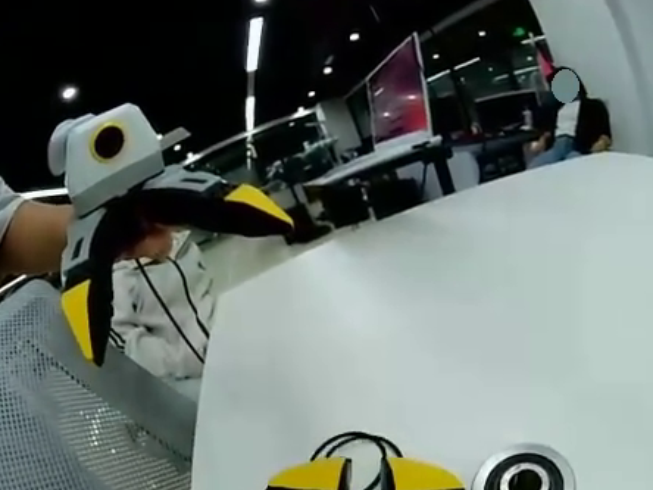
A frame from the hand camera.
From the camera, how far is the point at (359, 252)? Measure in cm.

About 42.8 cm from the camera.

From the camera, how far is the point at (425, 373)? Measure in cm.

About 17.2 cm from the camera.

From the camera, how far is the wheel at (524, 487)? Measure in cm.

About 6.7 cm from the camera.

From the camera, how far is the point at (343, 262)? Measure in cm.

About 41.1 cm from the camera.

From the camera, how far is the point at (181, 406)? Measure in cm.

About 22.7 cm from the camera.

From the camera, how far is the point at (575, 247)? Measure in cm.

About 23.7 cm from the camera.

